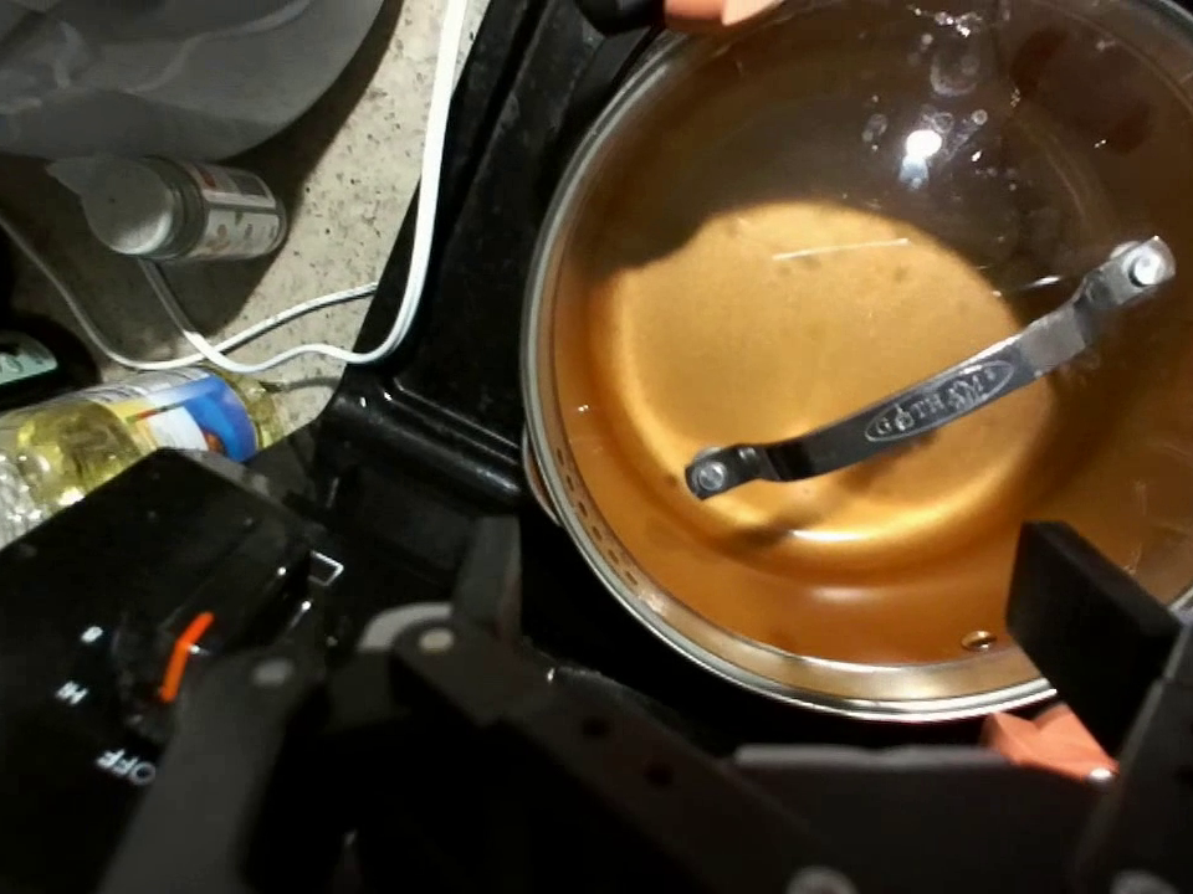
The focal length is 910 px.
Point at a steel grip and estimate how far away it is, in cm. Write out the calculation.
Pixel: (936, 406)
Edges: (702, 500), (1175, 265)
Size in the image = √((1175 − 702)² + (500 − 265)²) = 528 px
True size ≈ 13.5 cm
Depth = focal length × true size / size in the image = 910 × 13.5 / 528 = 23.3 cm
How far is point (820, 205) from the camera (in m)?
0.379
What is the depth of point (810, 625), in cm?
32.9
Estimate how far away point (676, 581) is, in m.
0.323
